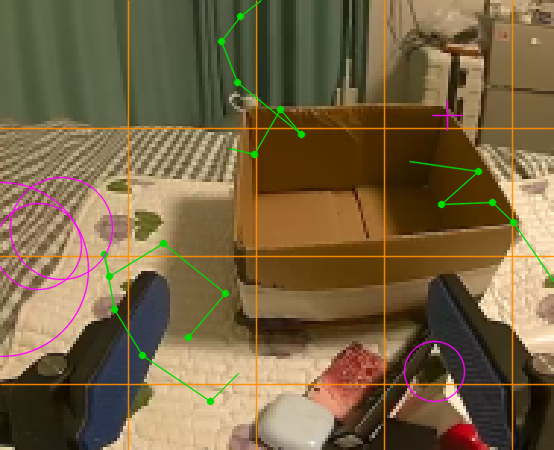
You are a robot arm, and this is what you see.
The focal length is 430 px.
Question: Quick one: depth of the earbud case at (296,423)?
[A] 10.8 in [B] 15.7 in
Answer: [A]

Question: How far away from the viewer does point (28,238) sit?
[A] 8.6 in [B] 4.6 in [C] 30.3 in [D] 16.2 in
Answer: [D]

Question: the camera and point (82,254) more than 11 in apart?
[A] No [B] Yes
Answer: [B]

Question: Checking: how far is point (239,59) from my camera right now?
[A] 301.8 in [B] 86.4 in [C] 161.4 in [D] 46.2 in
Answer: [B]

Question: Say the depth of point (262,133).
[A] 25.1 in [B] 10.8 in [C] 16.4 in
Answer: [C]

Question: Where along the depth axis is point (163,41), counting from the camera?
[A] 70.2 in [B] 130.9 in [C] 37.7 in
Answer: [A]

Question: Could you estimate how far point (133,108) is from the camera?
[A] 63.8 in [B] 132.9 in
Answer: [A]

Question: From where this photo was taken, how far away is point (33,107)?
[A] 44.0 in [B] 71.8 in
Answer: [A]

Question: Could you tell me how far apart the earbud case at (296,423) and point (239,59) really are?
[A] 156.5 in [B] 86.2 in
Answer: [B]

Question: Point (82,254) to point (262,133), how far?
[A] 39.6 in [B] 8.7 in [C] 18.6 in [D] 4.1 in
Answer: [B]

